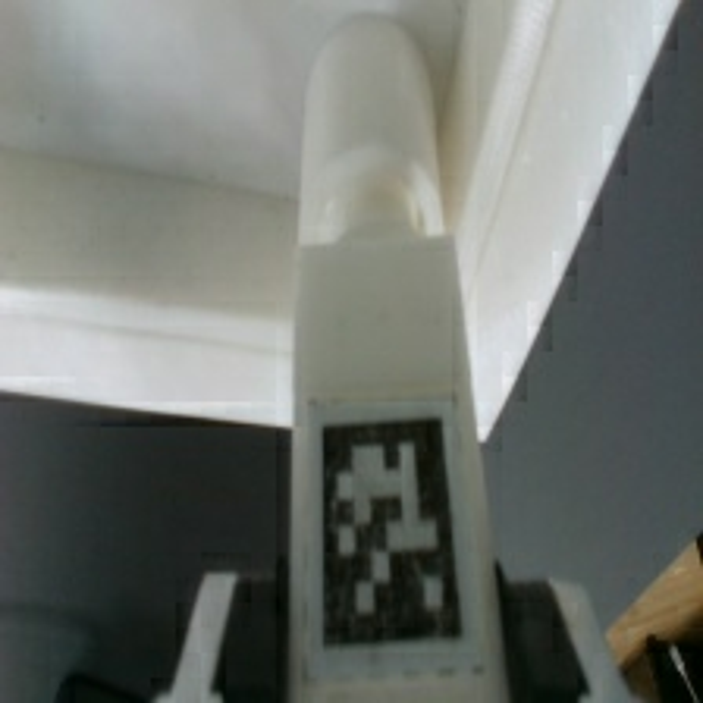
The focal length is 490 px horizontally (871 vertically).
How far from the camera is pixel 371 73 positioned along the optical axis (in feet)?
0.358

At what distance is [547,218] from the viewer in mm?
110

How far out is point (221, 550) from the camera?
0.833 ft

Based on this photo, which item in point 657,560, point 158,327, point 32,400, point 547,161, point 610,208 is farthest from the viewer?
point 657,560

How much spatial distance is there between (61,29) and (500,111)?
0.100m

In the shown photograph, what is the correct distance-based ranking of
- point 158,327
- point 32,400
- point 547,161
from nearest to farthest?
point 547,161
point 158,327
point 32,400

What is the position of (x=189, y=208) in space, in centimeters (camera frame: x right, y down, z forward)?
(-4.5, -2.1, 13.3)

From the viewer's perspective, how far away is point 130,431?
0.201m

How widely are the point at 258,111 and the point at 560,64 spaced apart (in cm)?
7.2

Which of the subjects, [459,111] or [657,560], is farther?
[657,560]

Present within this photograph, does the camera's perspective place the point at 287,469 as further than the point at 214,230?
Yes

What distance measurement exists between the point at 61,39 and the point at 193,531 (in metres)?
0.157

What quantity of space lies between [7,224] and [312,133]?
0.077 m

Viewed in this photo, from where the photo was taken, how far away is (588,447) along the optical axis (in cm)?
21.5

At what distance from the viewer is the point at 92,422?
0.197 m

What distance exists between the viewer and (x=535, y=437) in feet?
0.689

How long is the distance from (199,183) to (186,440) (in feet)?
0.287

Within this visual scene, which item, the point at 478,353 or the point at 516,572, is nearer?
the point at 478,353

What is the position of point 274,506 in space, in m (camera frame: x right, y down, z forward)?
(-0.039, 0.043, 0.234)

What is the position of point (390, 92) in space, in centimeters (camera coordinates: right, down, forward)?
(0.7, -3.1, 10.8)

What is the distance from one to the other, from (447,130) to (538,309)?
0.034m

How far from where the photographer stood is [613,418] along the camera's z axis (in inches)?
8.08

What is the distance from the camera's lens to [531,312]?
12.5 cm
